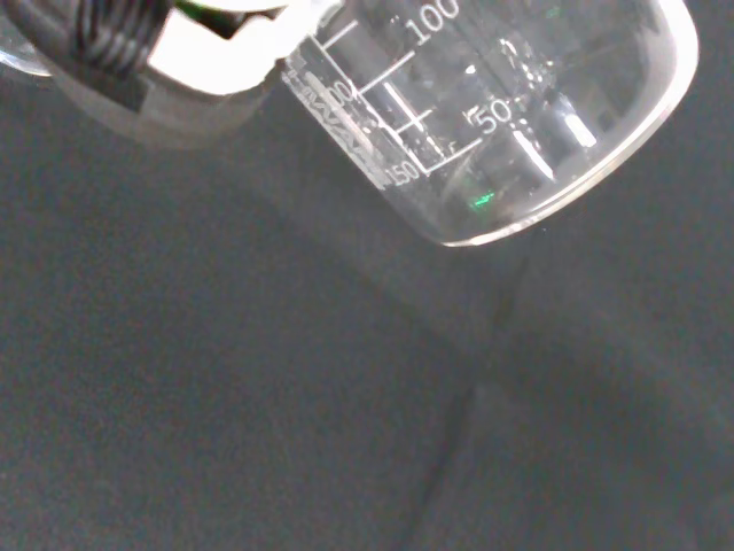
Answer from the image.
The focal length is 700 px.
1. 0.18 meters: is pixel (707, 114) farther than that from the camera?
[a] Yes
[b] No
a
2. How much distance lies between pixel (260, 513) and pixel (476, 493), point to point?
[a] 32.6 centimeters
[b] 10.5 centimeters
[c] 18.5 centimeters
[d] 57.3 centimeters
b
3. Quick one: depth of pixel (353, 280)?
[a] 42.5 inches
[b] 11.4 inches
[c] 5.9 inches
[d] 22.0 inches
b
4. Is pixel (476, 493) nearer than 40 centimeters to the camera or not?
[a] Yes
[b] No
a
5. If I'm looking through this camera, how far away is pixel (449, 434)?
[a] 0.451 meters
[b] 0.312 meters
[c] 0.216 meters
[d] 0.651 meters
b
